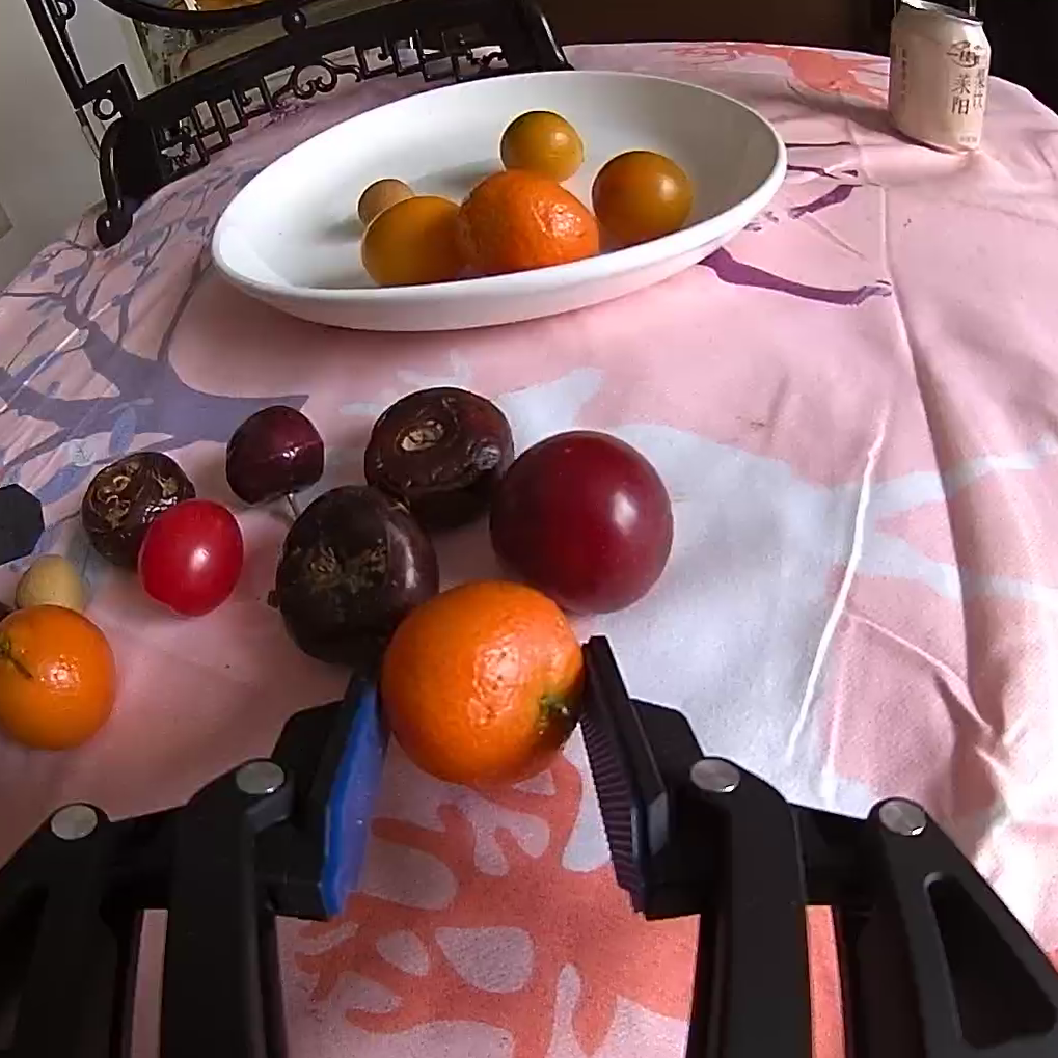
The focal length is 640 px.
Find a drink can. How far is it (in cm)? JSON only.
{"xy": [939, 49], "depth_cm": 22.2}
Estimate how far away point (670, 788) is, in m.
0.075
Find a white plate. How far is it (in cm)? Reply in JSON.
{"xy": [287, 241], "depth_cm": 28.0}
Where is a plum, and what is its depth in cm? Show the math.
Position in the image: (580, 513)
Endpoints: (510, 468), (661, 571)
Span in pixels = √((661 - 510)² + (571 - 468)²) = 183 px
Real span ≈ 3.8 cm
Depth = focal length × real span / span in pixels = 640 × 3.8 / 183 = 13.3 cm
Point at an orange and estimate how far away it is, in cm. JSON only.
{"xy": [483, 668], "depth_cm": 10.1}
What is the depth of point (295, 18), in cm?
37.3
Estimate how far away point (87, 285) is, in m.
0.373
